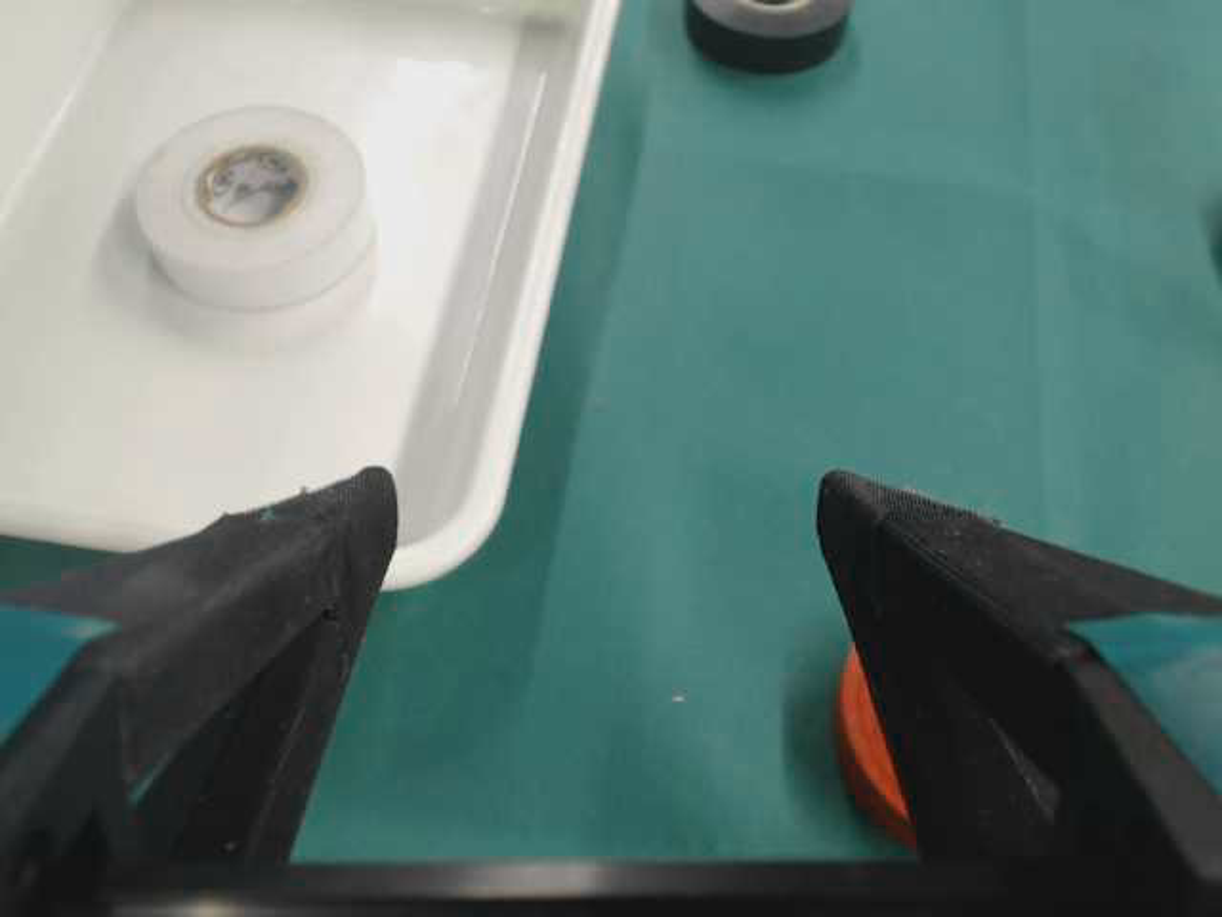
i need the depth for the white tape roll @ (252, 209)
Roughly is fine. 0.41 metres.
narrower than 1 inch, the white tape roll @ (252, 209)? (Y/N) N
